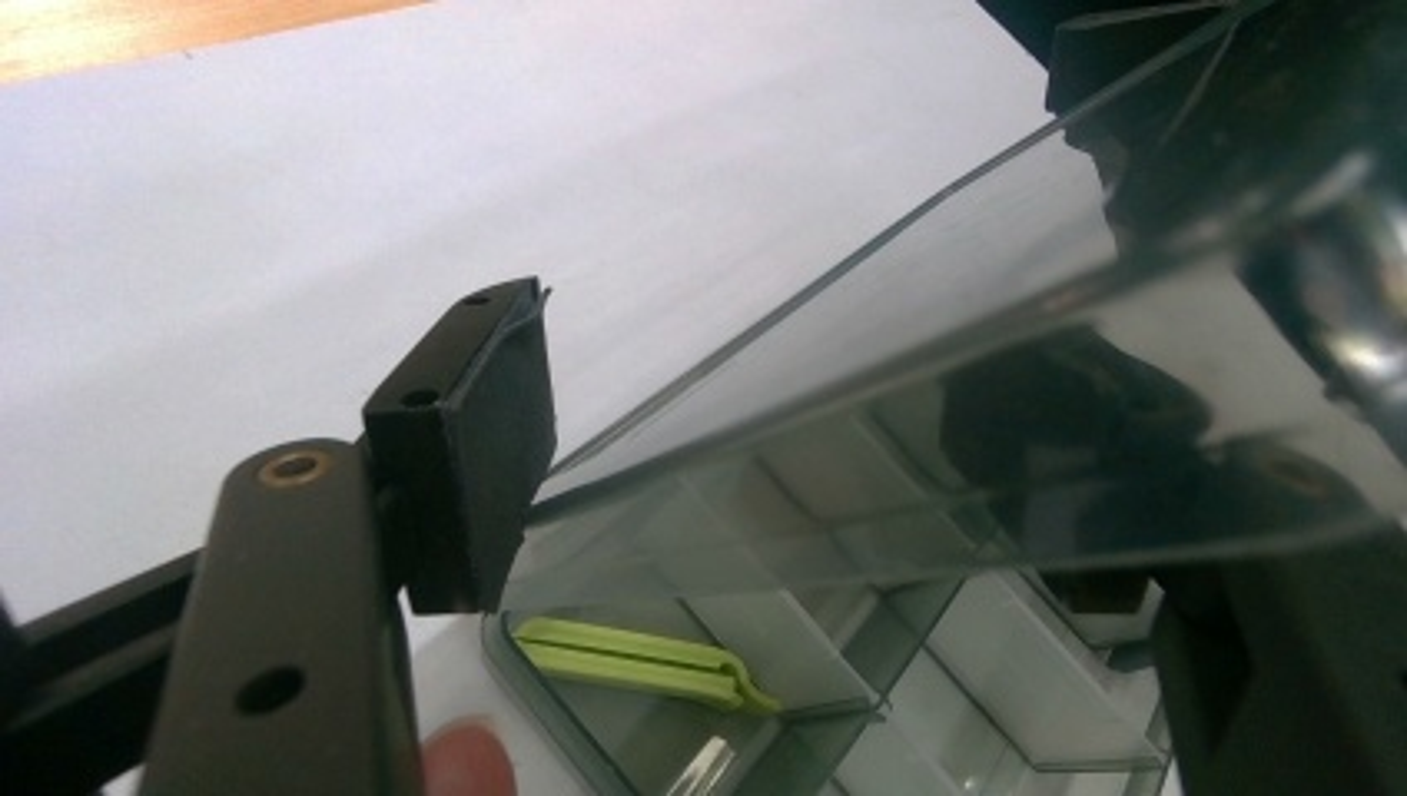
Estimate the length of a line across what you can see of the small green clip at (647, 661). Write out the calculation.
Real size ≈ 1.1 cm
Edges: (642, 688), (652, 636)
Size in pixels = √((652 − 642)² + (688 − 636)²) = 53 px
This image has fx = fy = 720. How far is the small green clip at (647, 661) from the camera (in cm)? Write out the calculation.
Depth = focal length × real size ÷ size in pixels = 720 × 1.1 ÷ 53 = 14.9 cm
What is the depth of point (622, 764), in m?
0.161
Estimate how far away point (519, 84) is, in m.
0.247
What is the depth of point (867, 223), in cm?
28.5
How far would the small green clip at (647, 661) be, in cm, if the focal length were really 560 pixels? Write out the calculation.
Depth = focal length × real size ÷ size in pixels = 560 × 1.1 ÷ 53 = 11.6 cm
